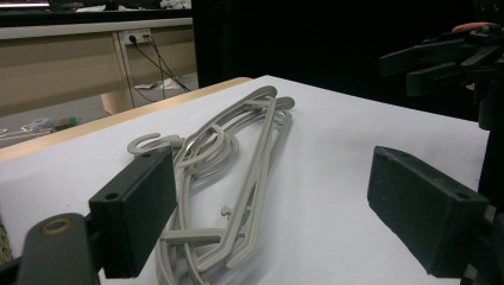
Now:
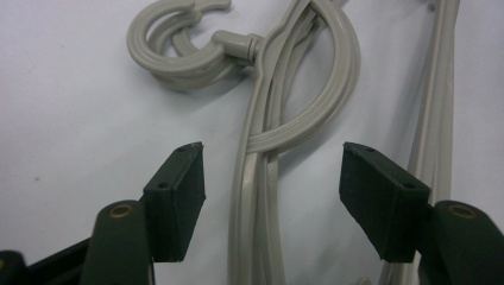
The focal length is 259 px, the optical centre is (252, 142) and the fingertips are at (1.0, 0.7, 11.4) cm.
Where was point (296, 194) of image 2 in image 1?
[205, 198]
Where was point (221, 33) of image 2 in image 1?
[169, 137]
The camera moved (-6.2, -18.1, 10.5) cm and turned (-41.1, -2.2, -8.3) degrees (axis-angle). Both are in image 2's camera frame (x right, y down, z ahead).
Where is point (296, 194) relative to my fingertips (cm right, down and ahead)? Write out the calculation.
Match in image 1: (205, 198)
Lens distortion: small
Without the rotation = (205, 198) rotated by (41.1, 2.2, 8.3) degrees = (217, -8)
Shift in y = -8 − 194 = -202 px
Pixels from centre = -8 − 142 = -150 px
Depth = (focal length × move down − pixels from centre × move ahead) / shift = (259 × (-18.1) − (-150) × 10.5) / (-202) = (-4687.9 − (-1575)) / (-202) = -3112.9 / (-202) = 15.4 cm
Right of the camera = (x − centre x) × depth / focal length = (296 − 252) × 15.4 / 259 = 2.6 cm
Down from the camera = (y − centre y) × depth / focal length = (194 − 142) × 15.4 / 259 = 3.1 cm
Offset = (right, down, depth) − fingertips = (2.6, 3.1, 15.4) − (1.0, 0.7, 11.4) = (1.6, 2.4, 4.0) cm
If I closed now, would that point be between the fingertips? no
